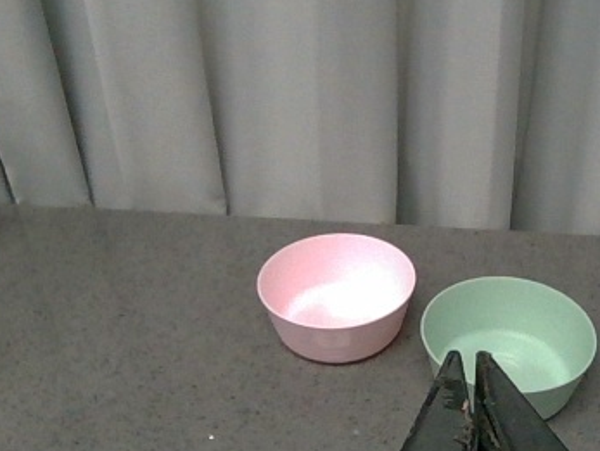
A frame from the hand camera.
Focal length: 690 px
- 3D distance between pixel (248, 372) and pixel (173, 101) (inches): 10.4
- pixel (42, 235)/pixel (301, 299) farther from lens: pixel (42, 235)
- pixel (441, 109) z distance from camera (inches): 24.0
